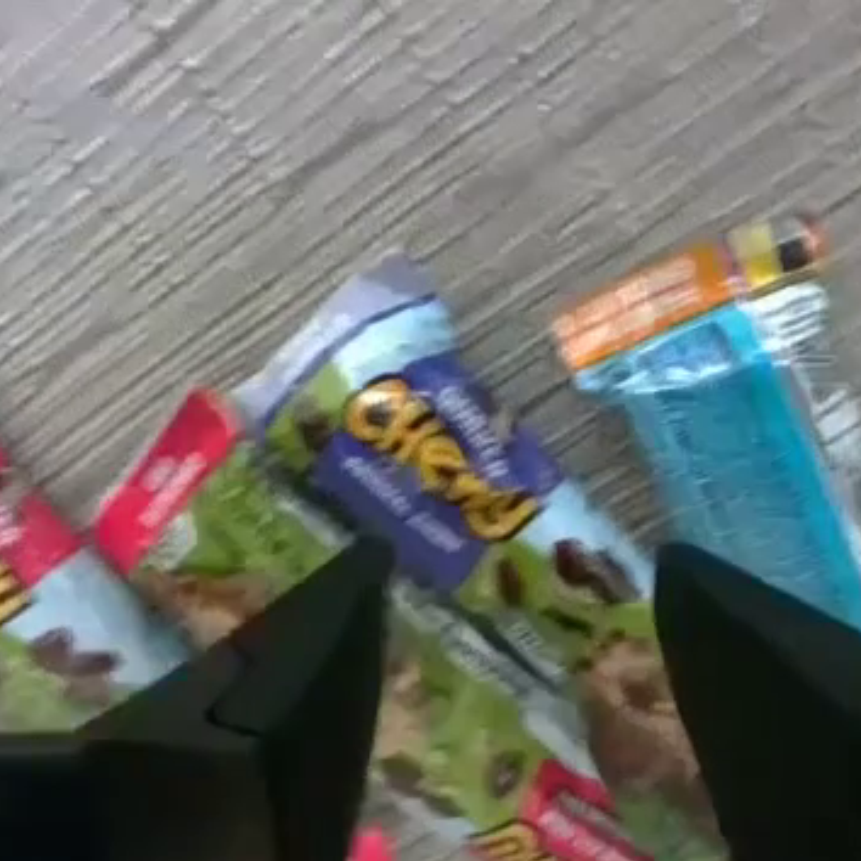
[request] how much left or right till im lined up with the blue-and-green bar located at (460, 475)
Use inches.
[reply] left 0.4
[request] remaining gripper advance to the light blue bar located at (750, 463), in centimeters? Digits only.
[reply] 2.0
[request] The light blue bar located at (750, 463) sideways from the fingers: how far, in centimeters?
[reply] right 3.5
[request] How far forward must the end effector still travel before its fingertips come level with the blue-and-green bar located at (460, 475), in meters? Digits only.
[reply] 0.022
